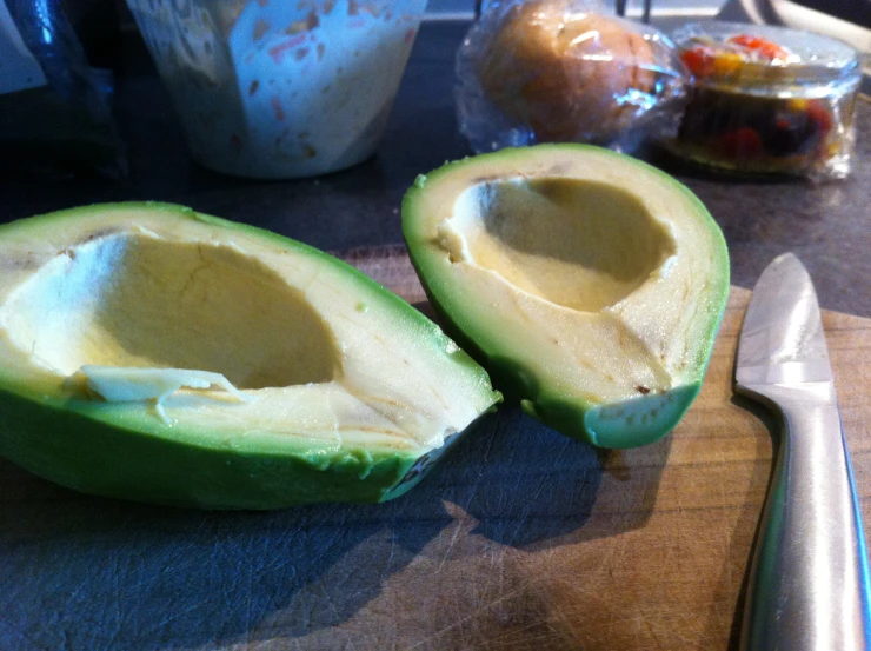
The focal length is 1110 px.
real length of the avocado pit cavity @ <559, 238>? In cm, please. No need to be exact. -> about 6 cm
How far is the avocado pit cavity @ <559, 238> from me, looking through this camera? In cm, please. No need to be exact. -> about 31 cm
